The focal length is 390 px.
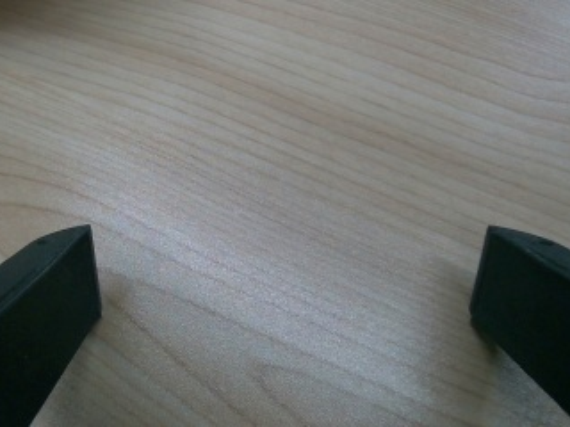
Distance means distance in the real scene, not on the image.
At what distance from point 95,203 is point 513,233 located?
0.102 m

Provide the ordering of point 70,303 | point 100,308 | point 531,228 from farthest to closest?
point 531,228 > point 100,308 > point 70,303

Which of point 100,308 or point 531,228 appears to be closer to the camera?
point 100,308

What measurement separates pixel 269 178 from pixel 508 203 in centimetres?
6.8

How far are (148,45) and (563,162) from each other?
141 mm

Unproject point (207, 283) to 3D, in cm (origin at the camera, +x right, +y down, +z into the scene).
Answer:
(-2.0, 1.8, 9.8)

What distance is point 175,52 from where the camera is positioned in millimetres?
134

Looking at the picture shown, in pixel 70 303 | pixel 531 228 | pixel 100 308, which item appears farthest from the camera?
pixel 531 228

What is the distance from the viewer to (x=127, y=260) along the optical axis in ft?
0.324

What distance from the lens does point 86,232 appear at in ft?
0.249

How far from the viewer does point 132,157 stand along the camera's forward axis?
11.3cm

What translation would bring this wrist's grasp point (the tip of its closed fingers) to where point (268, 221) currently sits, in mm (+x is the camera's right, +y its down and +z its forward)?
(-3, -4, -5)

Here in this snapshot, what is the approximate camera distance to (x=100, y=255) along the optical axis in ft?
0.324

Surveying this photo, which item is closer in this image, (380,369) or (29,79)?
(380,369)

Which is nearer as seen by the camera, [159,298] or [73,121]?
[159,298]

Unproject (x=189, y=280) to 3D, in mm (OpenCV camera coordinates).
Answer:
(-25, 17, 98)

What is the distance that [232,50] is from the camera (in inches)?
5.36

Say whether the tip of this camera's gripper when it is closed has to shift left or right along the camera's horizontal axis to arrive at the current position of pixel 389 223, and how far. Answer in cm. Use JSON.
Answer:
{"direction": "right", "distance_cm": 3.0}

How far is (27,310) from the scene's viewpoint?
0.190 feet

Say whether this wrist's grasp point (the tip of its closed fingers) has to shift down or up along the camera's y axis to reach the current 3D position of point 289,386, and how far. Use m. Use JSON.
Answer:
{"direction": "down", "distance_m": 0.033}

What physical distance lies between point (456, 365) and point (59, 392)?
9.2 cm

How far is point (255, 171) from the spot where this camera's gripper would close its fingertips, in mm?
20

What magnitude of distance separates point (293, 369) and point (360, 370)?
16 millimetres

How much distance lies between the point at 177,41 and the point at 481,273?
121mm

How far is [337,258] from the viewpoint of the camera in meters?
0.104

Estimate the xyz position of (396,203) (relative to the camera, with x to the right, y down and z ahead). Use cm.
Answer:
(3.1, -0.3, 11.3)

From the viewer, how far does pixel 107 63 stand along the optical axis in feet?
0.425
